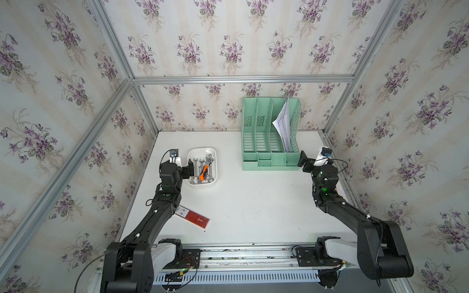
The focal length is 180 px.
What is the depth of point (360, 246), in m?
0.452
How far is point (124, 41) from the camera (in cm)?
83.0
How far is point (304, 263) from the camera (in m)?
0.736
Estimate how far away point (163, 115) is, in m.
1.165
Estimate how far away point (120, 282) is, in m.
0.395
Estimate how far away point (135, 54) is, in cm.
87.7
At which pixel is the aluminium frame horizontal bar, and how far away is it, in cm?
(165, 78), 97.4 cm
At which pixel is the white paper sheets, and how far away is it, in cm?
(281, 121), 90.9 cm
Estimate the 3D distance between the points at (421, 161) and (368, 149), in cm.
25.2
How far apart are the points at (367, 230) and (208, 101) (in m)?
0.953
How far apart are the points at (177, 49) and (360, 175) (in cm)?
115.0
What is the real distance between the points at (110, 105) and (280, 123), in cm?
79.2
